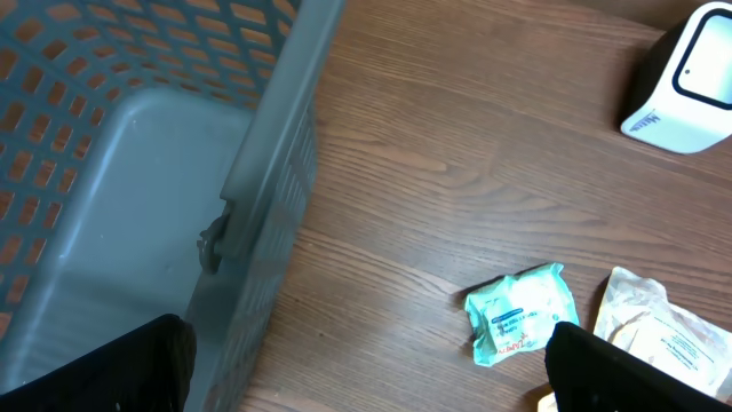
Where along the depth axis is the surface at <244, 33>, counting from the camera? Tell me briefly. -> Roughly 11 inches.
Need to know the nearer one: the surface at <64, 111> or the surface at <296, 92>. Answer in a sentence. -> That's the surface at <296, 92>.
Find the depth of the surface at <469, 230>. Tell me briefly. -> Depth: 16 inches.
Work out how far the surface at <90, 58> is from the camera's viewpoint. Answer in a sentence. -> Its depth is about 13 inches.
At what distance from the camera does the surface at <270, 356> appear? Tell me briefly. -> Roughly 15 inches from the viewpoint.
distance camera the surface at <108, 60>
Answer in a sentence. -> It's about 14 inches away.
Any idea how far the surface at <64, 111> is from the surface at <244, 33>? Tell me briefly. -> approx 8 inches
